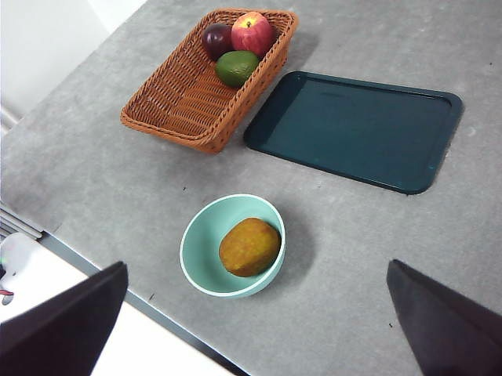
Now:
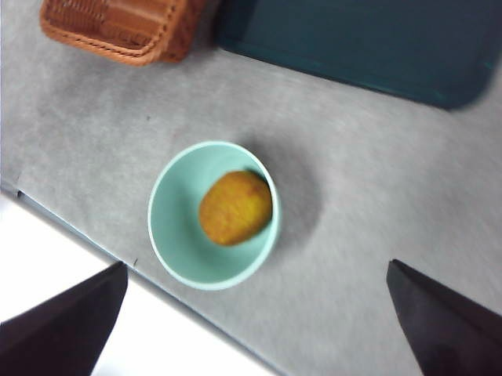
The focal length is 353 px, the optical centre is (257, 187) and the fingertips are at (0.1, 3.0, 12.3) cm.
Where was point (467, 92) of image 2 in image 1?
[418, 184]
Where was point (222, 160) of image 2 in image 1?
[243, 211]
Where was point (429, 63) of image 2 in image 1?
[392, 164]
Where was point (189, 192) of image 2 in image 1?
[212, 235]
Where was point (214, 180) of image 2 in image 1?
[236, 224]
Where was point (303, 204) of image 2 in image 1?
[301, 252]
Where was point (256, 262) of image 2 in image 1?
[261, 281]
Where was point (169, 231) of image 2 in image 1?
[193, 260]
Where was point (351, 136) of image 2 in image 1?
[339, 207]
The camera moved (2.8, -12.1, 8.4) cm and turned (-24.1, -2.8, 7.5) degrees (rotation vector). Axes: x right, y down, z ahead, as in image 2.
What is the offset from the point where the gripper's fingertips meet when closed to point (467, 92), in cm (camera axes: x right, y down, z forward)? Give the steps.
Same point in image 1: (418, 184)
Lens distortion: small
Without the rotation = (418, 184) rotated by (24.1, 2.8, -7.5) degrees = (447, -3)
Parallax in y = -3 - 92 = -95 px
Pixels from centre = -3 - 187 = -190 px
Depth = (focal length * move down - pixels from centre * move ahead) / parallax = (353 * (-12.1) - (-190) * 8.4) / (-95) = (-4271.3 - (-1596)) / (-95) = -2675.3 / (-95) = 28.2 cm
Right of the camera = (x - centre x) * depth / focal length = (467 - 257) * 28.2 / 353 = 16.8 cm
Down from the camera = (y - centre y) * depth / focal length = (92 - 187) * 28.2 / 353 = -7.6 cm
From the fingertips = (right, down, depth) - fingertips = (16.8, -7.6, 28.2) - (0.1, 3.0, 12.3) = (16.7, -10.6, 15.9) cm
Would closing now pinch that exact spot? no
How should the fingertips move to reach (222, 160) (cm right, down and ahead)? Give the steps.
Same point in image 1: (243, 211)
Lens distortion: small
Without the rotation = (243, 211) rotated by (24.1, 2.8, -7.5) degrees = (253, 58)
Parallax in y = 58 - 160 = -102 px
Pixels from centre = 58 - 187 = -129 px
Depth = (focal length * move down - pixels from centre * move ahead) / parallax = (353 * (-12.1) - (-129) * 8.4) / (-102) = (-4271.3 - (-1083.6)) / (-102) = -3187.7 / (-102) = 31.3 cm
Right of the camera = (x - centre x) * depth / focal length = (222 - 257) * 31.3 / 353 = -3.1 cm
Down from the camera = (y - centre y) * depth / focal length = (160 - 187) * 31.3 / 353 = -2.4 cm
From the fingertips = (right, down, depth) - fingertips = (-3.1, -2.4, 31.3) - (0.1, 3.0, 12.3) = (-3.2, -5.4, 19.0) cm
Would closing now pinch that exact spot? no
